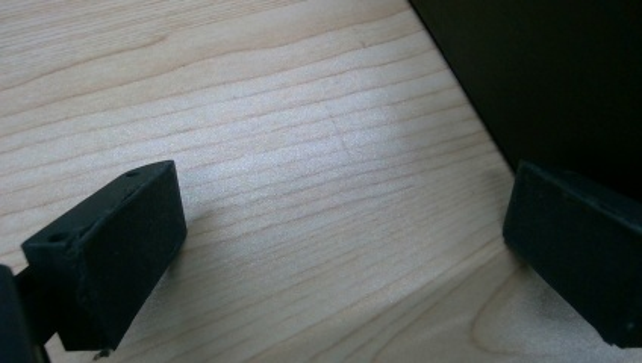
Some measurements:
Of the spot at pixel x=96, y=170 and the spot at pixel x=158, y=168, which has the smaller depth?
The spot at pixel x=158, y=168.
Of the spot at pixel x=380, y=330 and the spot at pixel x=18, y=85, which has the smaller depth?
The spot at pixel x=380, y=330.
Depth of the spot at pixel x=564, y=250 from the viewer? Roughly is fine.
7 cm.
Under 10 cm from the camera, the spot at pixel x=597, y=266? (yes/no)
Yes.
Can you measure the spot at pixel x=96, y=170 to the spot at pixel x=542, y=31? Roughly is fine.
13 cm.
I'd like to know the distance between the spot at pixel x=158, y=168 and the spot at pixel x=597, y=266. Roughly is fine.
9 cm.
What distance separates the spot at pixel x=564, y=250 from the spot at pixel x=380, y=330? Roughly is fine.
5 cm.
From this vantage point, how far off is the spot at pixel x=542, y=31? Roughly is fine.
8 cm.
